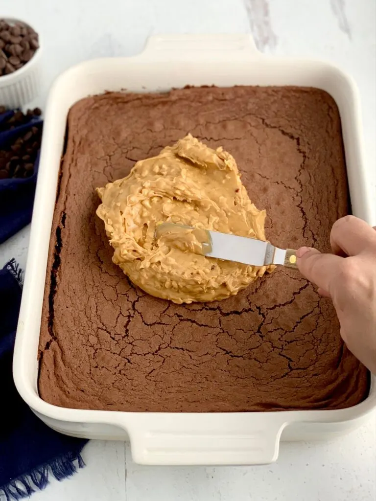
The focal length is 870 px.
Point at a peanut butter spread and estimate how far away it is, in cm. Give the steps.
Pixel: (187, 203)
Edge pixels: (161, 150), (205, 301)
Apparent span = √((205 - 161)² + (301 - 150)²) = 157 px
Physical span ≈ 11.8 cm
Distance = focal length · physical span / apparent span = 870 · 11.8 / 157 = 65.4 cm
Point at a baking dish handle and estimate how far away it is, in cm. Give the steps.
Pixel: (205, 438)
Edge pixels: (130, 440), (279, 437)
Apparent span = √((279 - 130)² + (440 - 437)²) = 149 px
Physical span ≈ 9.9 cm
Distance = focal length · physical span / apparent span = 870 · 9.9 / 149 = 57.8 cm
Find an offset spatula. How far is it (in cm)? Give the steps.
Pixel: (236, 247)
Edge pixels: (156, 228), (295, 261)
Apparent span = √((295 - 156)² + (261 - 228)²) = 143 px
Physical span ≈ 10.3 cm
Distance = focal length · physical span / apparent span = 870 · 10.3 / 143 = 62.7 cm
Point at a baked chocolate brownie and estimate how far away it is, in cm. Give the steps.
Pixel: (199, 337)
Edge pixels: (156, 410), (249, 86)
Apparent span = √((249 - 156)² + (410 - 86)²) = 337 px
Physical span ≈ 25.2 cm
Distance = focal length · physical span / apparent span = 870 · 25.2 / 337 = 65.1 cm
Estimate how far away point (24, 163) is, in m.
0.743
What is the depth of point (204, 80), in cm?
72.6
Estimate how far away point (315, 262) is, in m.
0.558
